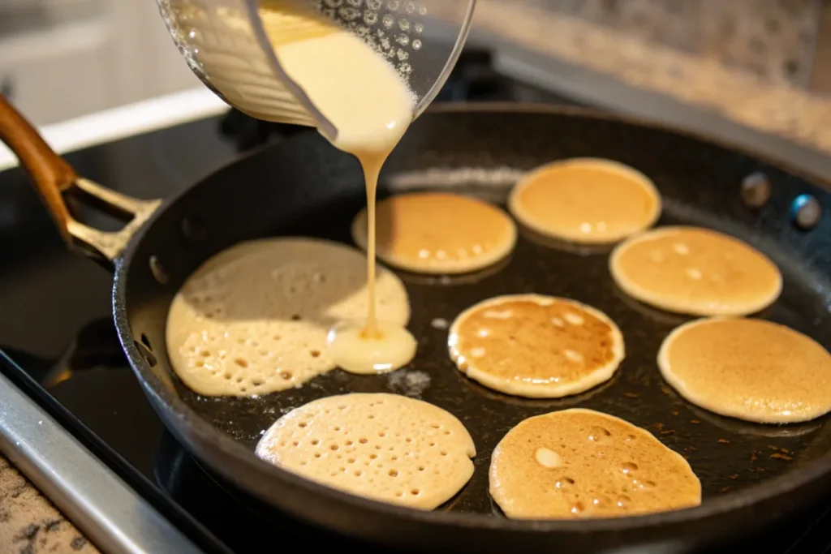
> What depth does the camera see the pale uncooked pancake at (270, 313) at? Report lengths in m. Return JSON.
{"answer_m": 0.541}
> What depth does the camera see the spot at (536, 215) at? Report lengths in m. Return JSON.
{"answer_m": 0.609}
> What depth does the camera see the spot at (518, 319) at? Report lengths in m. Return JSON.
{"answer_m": 0.543}
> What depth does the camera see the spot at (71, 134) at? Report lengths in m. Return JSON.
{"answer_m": 0.661}
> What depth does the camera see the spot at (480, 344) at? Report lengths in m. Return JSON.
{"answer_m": 0.530}
